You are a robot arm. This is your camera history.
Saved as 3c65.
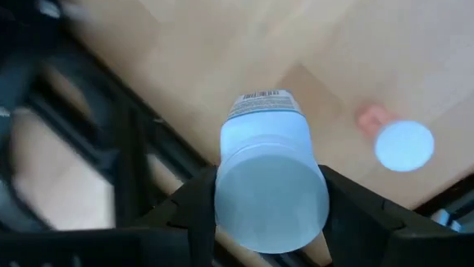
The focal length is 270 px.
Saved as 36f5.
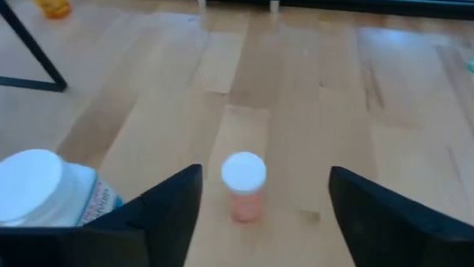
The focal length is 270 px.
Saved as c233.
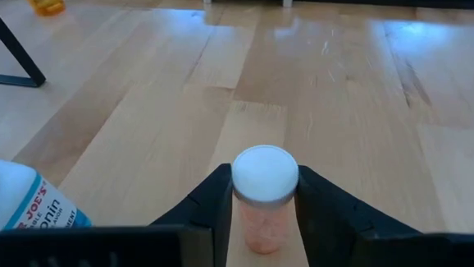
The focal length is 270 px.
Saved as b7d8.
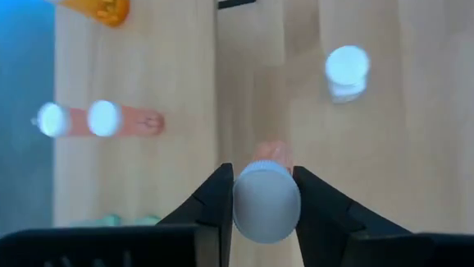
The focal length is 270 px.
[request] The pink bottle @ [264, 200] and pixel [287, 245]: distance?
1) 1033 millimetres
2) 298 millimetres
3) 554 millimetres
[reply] 2)
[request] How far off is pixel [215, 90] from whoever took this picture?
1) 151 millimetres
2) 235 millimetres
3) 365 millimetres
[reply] 2)
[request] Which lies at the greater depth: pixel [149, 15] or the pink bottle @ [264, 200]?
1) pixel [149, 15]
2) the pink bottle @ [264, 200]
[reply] 1)
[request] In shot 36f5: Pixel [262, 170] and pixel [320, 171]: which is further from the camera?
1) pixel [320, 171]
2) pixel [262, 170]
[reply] 1)
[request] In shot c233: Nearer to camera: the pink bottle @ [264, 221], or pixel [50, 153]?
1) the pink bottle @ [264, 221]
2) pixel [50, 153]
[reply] 1)
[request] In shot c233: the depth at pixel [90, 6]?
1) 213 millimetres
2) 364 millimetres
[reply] 2)
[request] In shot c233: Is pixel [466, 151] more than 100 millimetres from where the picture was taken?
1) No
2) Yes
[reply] 2)
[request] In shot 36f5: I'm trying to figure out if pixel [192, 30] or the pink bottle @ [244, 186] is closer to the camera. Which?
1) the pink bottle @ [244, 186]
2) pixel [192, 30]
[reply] 1)
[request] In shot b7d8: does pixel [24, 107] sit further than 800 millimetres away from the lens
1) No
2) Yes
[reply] 2)
